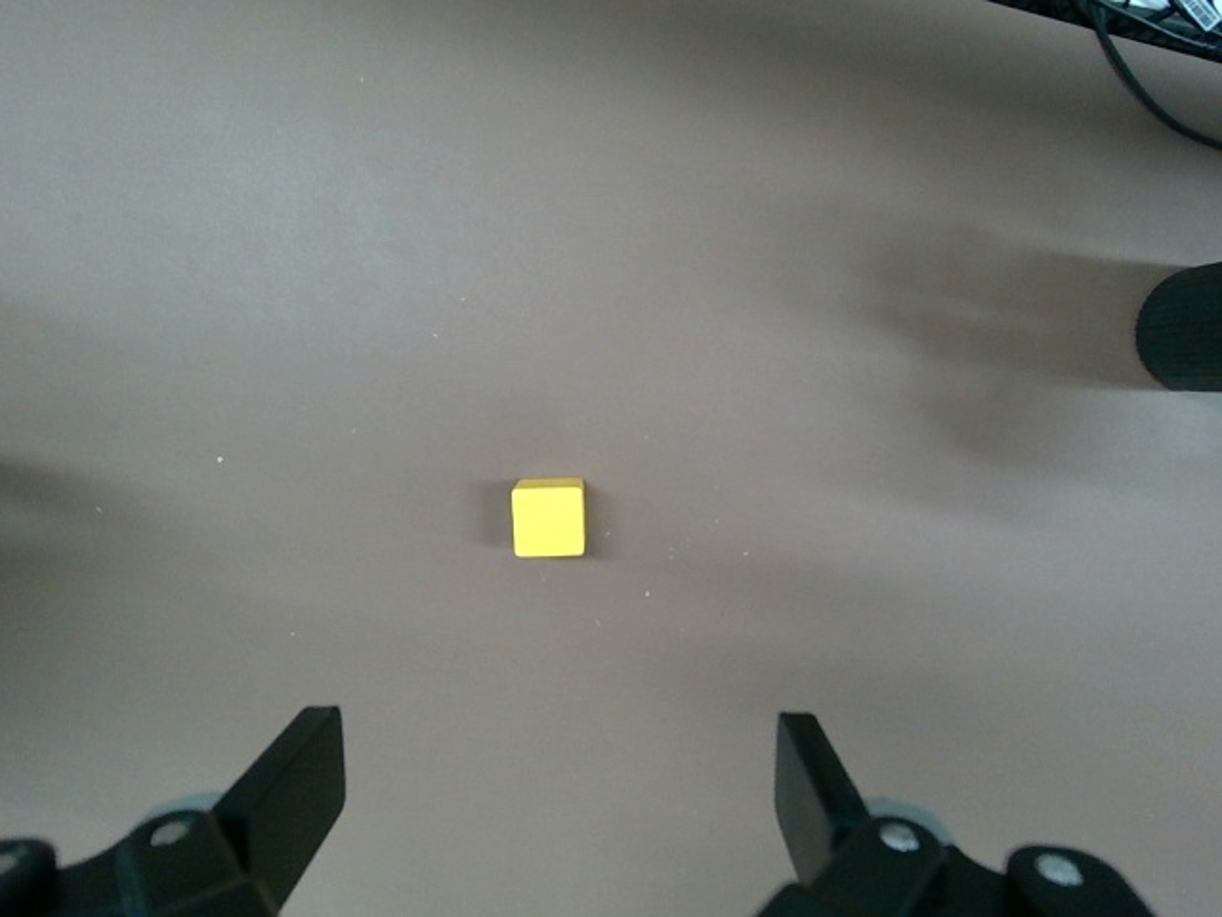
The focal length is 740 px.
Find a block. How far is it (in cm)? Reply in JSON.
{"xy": [548, 505], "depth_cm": 52.4}
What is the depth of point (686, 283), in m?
0.557
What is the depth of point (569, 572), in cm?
58.2
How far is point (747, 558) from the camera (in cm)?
58.4
